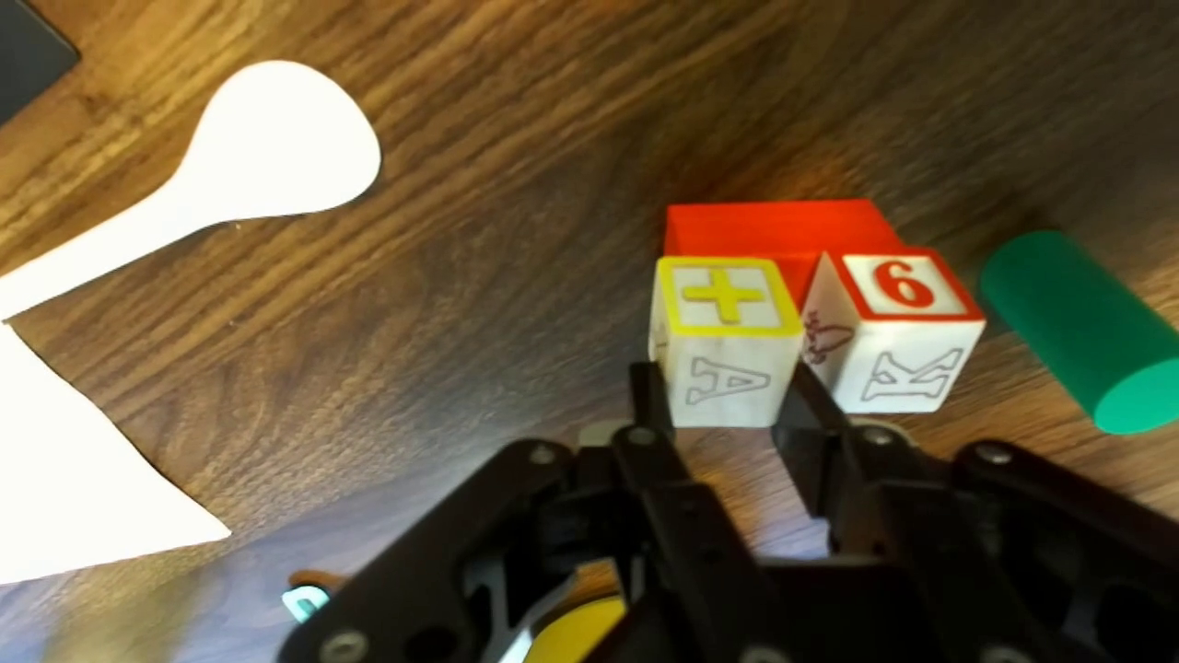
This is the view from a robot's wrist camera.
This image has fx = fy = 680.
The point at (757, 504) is 0.0 cm above the table.
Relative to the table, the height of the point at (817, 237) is 2.2 cm.
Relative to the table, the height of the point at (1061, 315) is 3.3 cm.
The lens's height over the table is 17.0 cm.
